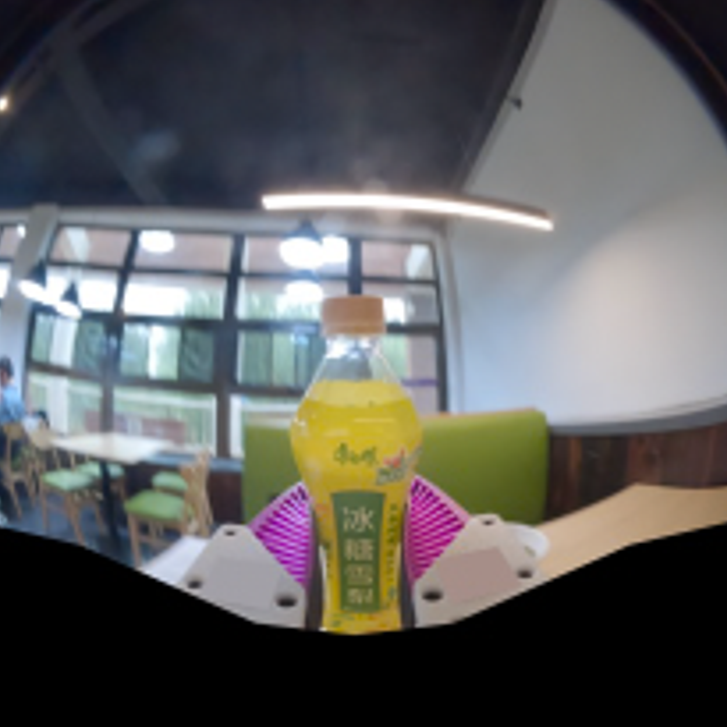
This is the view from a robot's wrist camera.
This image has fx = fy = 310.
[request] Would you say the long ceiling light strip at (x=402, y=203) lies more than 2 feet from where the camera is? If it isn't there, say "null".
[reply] yes
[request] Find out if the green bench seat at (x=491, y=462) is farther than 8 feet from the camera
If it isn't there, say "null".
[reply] no
